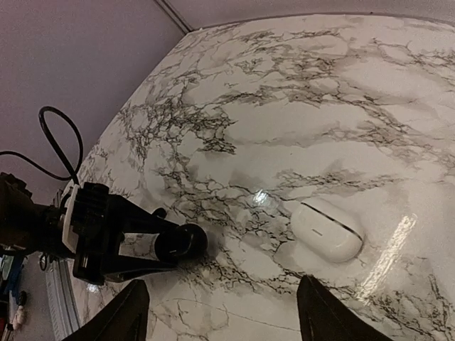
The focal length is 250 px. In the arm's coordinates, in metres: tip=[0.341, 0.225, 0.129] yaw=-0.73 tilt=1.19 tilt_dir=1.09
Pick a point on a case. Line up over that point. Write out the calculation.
Case: at (181, 241)
Spot straight below the gripper: (301, 306)
Offset right in the image ≈ -0.099 m
Offset up in the image ≈ 0.071 m
Image right, in the arm's axes = (cos(yaw), sin(yaw)) = (cos(-0.73), sin(-0.73)) = (0.745, -0.667)
Image up, in the arm's axes = (-sin(yaw), cos(yaw)) = (0.667, 0.745)
Move = offset right × image right + offset up × image up = -0.099 × (0.745, -0.667) + 0.071 × (0.667, 0.745) = (-0.026, 0.119) m
Target = tip + move = (0.341, 0.225) + (-0.026, 0.119) = (0.315, 0.344) m
Length of the move = √((-0.026)² + 0.119²) = 0.122 m
Lined up before moving (within 0.02 m)? 0.122 ≥ 0.02, so no
